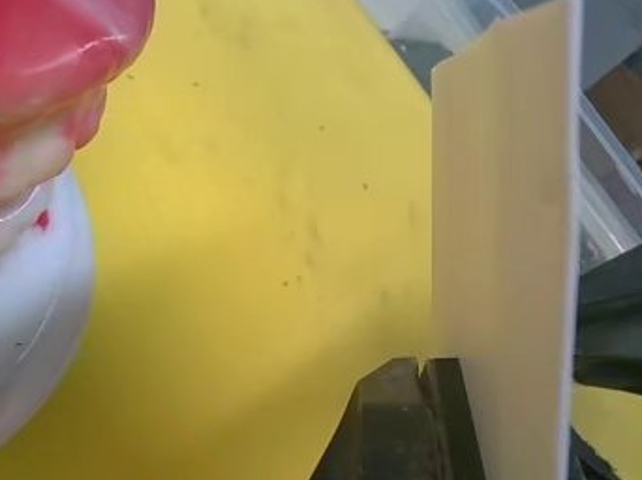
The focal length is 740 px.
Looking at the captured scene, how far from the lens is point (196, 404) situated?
0.500ft

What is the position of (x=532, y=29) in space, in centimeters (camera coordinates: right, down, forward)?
(1.8, -1.8, 6.4)

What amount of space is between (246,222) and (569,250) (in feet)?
0.512

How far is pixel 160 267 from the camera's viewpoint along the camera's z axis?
0.559 ft

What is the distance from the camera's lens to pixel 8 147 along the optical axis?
0.318 ft

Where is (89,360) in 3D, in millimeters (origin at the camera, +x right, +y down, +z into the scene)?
(-44, 23, 143)

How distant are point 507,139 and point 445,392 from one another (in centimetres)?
2.6

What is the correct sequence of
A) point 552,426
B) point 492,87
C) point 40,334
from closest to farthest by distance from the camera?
1. point 552,426
2. point 492,87
3. point 40,334

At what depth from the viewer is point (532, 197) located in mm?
61

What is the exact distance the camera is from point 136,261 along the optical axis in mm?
166

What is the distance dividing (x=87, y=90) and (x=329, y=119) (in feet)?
0.598

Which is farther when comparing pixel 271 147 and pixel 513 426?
pixel 271 147

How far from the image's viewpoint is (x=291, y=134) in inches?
9.90

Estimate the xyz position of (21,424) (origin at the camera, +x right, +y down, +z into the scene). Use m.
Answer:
(-0.047, 0.029, 0.116)

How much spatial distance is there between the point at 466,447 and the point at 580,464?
11 millimetres

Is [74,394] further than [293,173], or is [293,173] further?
[293,173]

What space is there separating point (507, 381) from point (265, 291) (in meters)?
0.135

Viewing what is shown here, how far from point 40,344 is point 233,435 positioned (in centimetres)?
4.6

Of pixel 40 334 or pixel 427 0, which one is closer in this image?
pixel 40 334

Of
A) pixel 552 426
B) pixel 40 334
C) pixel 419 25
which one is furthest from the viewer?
pixel 419 25

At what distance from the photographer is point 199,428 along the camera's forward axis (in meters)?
0.149

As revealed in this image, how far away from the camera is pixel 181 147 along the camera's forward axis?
0.205 meters

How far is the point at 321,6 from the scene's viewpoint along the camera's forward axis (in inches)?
13.23
